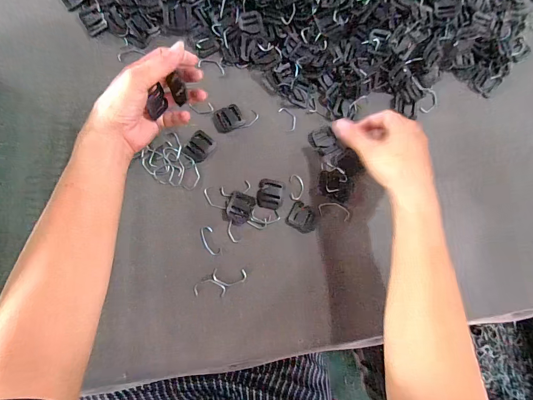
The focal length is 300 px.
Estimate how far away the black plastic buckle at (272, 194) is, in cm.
37.1
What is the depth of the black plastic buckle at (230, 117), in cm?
37.9
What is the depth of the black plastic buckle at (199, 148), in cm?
37.0
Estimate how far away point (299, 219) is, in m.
0.367
